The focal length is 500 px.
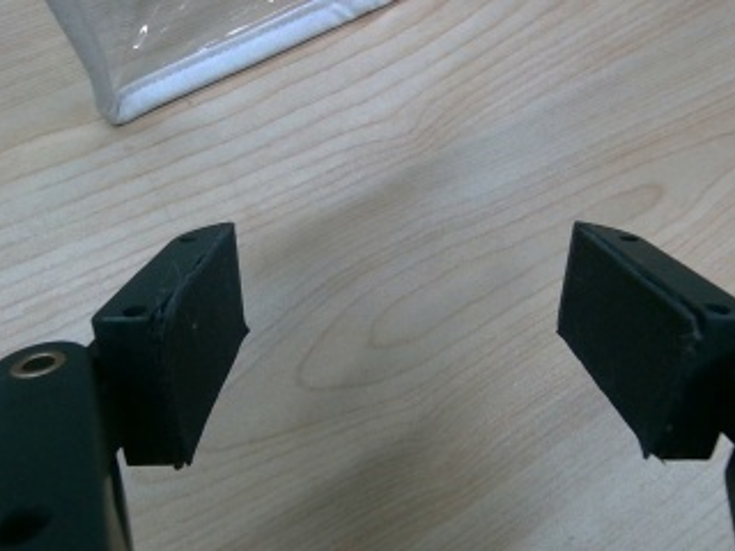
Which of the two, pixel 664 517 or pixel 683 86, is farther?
pixel 683 86

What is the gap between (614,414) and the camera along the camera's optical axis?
0.417 feet

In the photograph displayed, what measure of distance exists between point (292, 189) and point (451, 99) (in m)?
0.063

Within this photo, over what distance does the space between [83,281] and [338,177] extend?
0.080 m

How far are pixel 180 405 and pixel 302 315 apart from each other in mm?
59

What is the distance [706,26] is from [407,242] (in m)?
0.148

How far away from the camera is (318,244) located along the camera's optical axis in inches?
5.78

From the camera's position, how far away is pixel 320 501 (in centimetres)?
11.9

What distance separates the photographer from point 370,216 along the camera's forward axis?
0.151 meters

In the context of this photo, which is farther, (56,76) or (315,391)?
(56,76)

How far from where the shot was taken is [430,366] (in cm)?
13.2

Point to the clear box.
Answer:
[221,58]

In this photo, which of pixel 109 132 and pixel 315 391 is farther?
pixel 109 132

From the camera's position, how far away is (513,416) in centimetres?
12.7

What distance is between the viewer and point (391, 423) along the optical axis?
126mm

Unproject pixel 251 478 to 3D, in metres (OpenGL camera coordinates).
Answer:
(-0.028, -0.049, -0.121)

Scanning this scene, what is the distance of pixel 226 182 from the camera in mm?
155

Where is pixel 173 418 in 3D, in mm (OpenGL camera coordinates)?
(-31, -23, -80)
